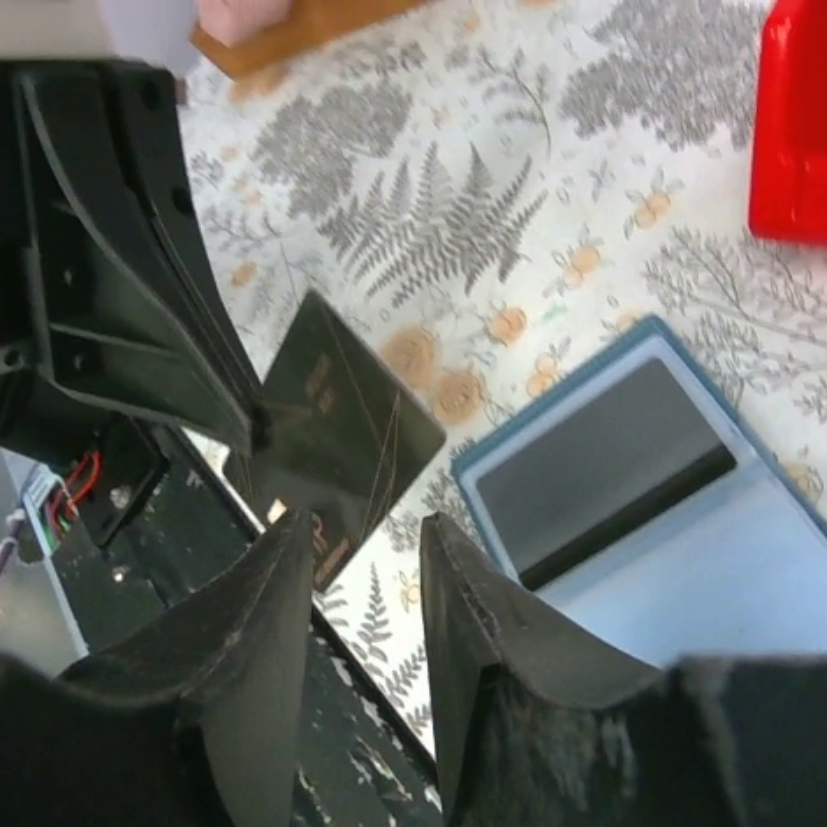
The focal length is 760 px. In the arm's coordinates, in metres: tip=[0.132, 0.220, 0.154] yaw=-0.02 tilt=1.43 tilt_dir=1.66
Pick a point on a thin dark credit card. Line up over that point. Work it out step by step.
Thin dark credit card: pixel (336, 431)
Spot straight below the gripper: (648, 658)
Offset right in the image ~ -0.031 m
Offset up in the image ~ 0.043 m
Image right, in the arm's axes = (cos(yaw), sin(yaw)) = (cos(-0.02), sin(-0.02)) = (1.000, -0.020)
Image up, in the arm's axes = (-sin(yaw), cos(yaw)) = (0.020, 1.000)
Move = offset right * image right + offset up * image up = -0.031 * (1.000, -0.020) + 0.043 * (0.020, 1.000) = (-0.030, 0.044) m
New position = tip + move = (0.132, 0.220) + (-0.030, 0.044) = (0.102, 0.264) m
Distance to move = sqrt((-0.030)**2 + 0.044**2) = 0.053 m
Lined up before moving (within 0.02 m)? 0.053 >= 0.02, so no
